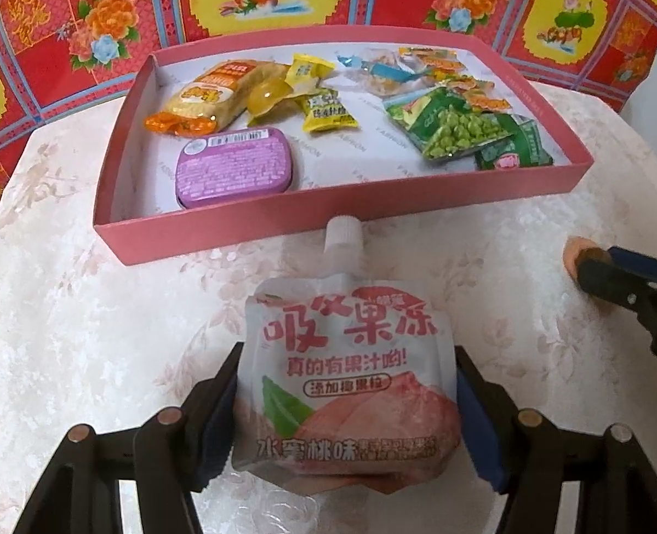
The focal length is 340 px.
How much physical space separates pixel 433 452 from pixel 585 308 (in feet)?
0.425

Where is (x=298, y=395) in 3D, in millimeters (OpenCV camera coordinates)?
(-9, 37, 92)

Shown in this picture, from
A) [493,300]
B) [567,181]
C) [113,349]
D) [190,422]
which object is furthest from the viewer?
[567,181]

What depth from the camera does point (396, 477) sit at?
88mm

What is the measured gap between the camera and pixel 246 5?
0.610ft

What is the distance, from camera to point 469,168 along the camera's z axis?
18.3 cm

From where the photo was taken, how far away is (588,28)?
208 mm

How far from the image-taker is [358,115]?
0.657ft

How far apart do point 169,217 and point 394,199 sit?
0.096m

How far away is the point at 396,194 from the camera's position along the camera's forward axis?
0.145m

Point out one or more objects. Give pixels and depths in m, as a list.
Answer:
- shallow pink box (307, 223): 0.149 m
- white peach jelly pouch (345, 382): 0.096 m
- round counter (87, 327): 0.125 m
- pink tray (341, 197): 0.137 m

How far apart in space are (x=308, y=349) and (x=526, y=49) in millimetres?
355

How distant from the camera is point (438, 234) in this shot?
0.161 metres

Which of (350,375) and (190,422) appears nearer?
(190,422)

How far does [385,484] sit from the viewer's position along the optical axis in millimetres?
89

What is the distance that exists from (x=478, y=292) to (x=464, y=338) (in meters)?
0.025

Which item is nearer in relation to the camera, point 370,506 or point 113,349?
point 370,506

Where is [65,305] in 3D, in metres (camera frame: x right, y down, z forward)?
(-0.131, 0.020, 0.129)
